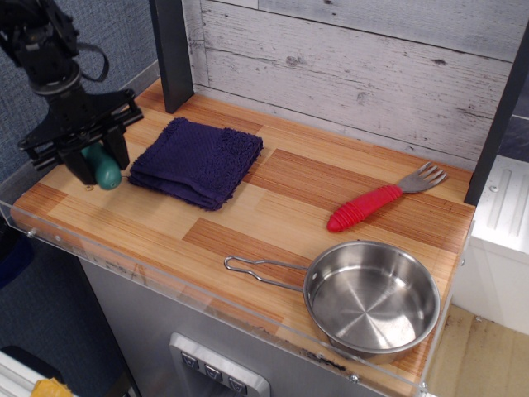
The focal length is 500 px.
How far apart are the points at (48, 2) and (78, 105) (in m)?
0.086
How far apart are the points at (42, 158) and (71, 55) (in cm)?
9.7
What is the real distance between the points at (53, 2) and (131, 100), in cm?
10.6
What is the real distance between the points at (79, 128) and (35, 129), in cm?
3.9
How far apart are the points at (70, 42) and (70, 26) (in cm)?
1.9
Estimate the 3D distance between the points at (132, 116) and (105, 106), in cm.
2.7
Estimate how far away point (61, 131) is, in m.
0.410
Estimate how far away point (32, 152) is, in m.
0.412
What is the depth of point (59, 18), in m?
0.356
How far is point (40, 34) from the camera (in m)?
0.356
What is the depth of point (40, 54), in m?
0.354
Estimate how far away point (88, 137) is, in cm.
43.1
